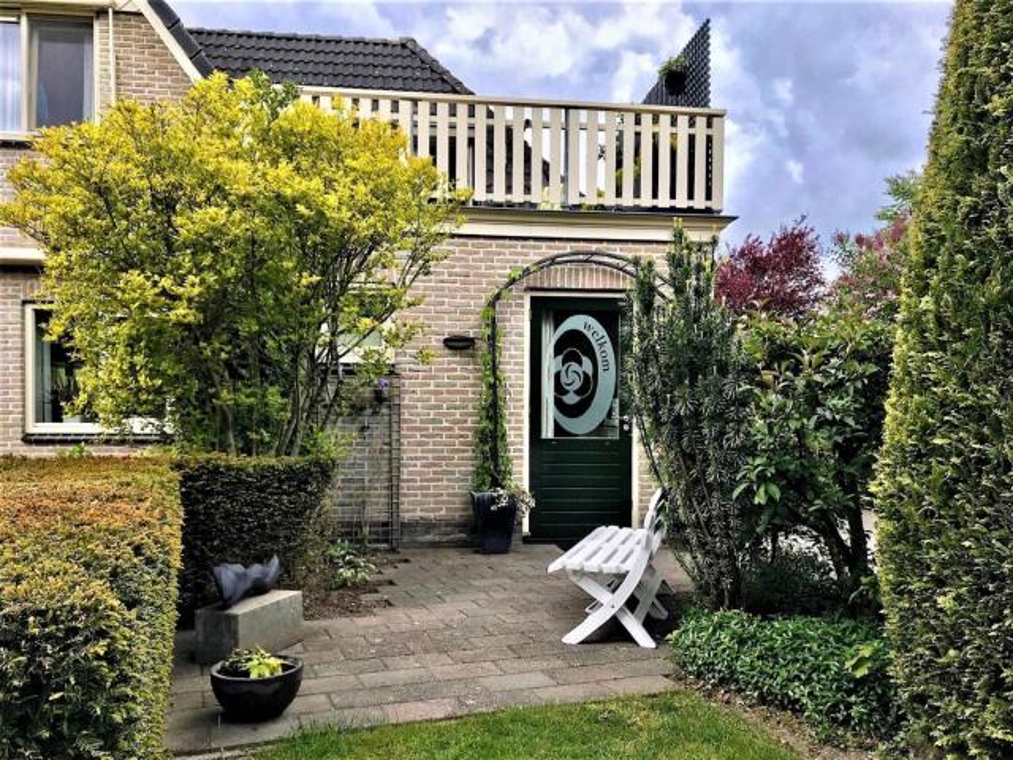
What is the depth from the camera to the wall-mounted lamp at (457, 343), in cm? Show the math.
Opposite edges: (442, 343), (475, 343)
True size parallel to the image plane: about 34.6 cm
Size in the image = 475 - 442 = 33 px
Focal length: about 790 px
Depth = focal length * true size / size in the image = 790 * 34.6 / 33 = 828.3 cm
